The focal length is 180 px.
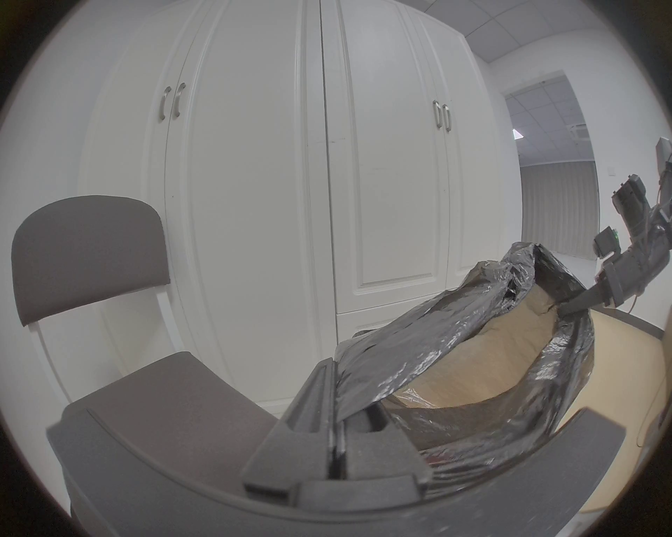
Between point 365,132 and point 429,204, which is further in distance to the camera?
point 429,204

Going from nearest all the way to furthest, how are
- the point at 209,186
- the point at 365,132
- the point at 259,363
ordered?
the point at 209,186 < the point at 365,132 < the point at 259,363

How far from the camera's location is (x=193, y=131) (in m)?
0.293

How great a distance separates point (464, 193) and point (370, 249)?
16.51 inches

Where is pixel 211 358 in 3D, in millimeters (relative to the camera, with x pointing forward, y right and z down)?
(418, -346, 250)

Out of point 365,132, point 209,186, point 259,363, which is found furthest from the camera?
point 259,363

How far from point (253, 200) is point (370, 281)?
0.357m

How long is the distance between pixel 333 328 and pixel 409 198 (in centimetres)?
41.9

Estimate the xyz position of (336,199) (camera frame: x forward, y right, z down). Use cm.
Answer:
(42.0, 0.4, -16.8)

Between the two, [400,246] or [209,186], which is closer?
[209,186]

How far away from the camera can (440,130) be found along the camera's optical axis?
0.449 meters

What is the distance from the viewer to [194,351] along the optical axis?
0.400 m

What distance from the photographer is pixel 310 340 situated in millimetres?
481

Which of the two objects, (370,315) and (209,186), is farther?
(370,315)

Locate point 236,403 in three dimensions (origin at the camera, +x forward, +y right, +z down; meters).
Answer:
(0.218, -0.151, 0.207)

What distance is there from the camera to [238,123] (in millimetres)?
320

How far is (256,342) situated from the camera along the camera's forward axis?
17.44 inches

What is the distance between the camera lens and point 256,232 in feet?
1.275

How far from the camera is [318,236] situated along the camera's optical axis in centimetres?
42.7

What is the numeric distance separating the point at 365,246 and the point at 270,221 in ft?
0.792

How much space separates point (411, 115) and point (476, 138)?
0.332m

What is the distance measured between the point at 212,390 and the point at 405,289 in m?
0.531

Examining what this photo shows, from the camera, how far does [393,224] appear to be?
47.2 centimetres
